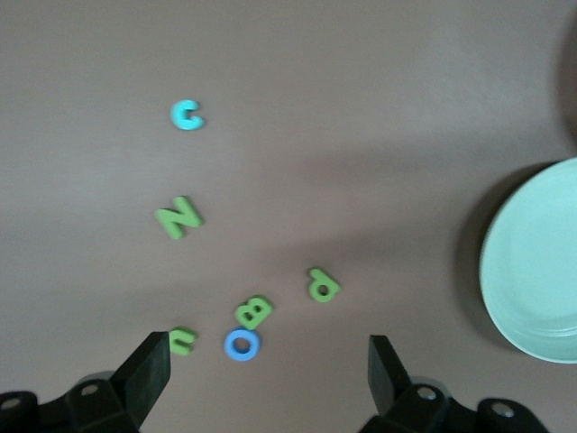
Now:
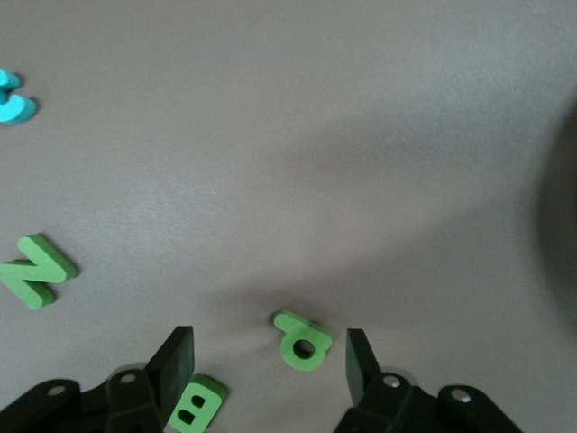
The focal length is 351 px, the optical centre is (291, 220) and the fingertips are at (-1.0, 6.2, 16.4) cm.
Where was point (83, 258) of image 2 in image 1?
[207, 215]
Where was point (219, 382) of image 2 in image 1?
[269, 301]
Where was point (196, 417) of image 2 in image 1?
[255, 317]
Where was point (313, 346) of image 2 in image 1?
[329, 289]
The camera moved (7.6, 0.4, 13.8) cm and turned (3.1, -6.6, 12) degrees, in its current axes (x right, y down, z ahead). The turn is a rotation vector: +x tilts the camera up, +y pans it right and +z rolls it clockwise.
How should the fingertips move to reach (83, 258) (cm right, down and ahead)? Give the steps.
Match in image 1: (207, 215)
Lens distortion: small
Without the rotation = (207, 215) rotated by (-3.1, 6.6, -12) degrees = (251, 247)
Shift in x = 251 - 83 = 168 px
Pixels from centre = 251 - 291 = -40 px
Depth = (focal length * move right - pixels from centre * move ahead) / shift = (351 * 7.6 - (-40) * 13.8) / 168 = (2667.6 - (-552)) / 168 = 3219.6 / 168 = 19.2 cm
Right of the camera = (x - centre x) * depth / focal length = (83 - 291) * 19.2 / 351 = -11.4 cm
Down from the camera = (y - centre y) * depth / focal length = (258 - 220) * 19.2 / 351 = 2.1 cm
Offset = (right, down, depth) - fingertips = (-11.4, 2.1, 19.2) - (-1.0, 6.2, 16.4) = (-10.4, -4.1, 2.8) cm
Between the fingers? no
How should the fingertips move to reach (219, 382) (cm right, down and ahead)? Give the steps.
Match in image 1: (269, 301)
Lens distortion: small
Without the rotation = (269, 301) rotated by (-3.1, 6.6, -12) degrees = (329, 320)
Shift in x = 329 - 219 = 110 px
Pixels from centre = 329 - 291 = 38 px
Depth = (focal length * move right - pixels from centre * move ahead) / shift = (351 * 7.6 - 38 * 13.8) / 110 = (2667.6 - 524.4) / 110 = 2143.2 / 110 = 19.5 cm
Right of the camera = (x - centre x) * depth / focal length = (219 - 291) * 19.5 / 351 = -4.0 cm
Down from the camera = (y - centre y) * depth / focal length = (382 - 220) * 19.5 / 351 = 9.0 cm
Offset = (right, down, depth) - fingertips = (-4.0, 9.0, 19.5) - (-1.0, 6.2, 16.4) = (-3.0, 2.8, 3.1) cm
Between the fingers? no
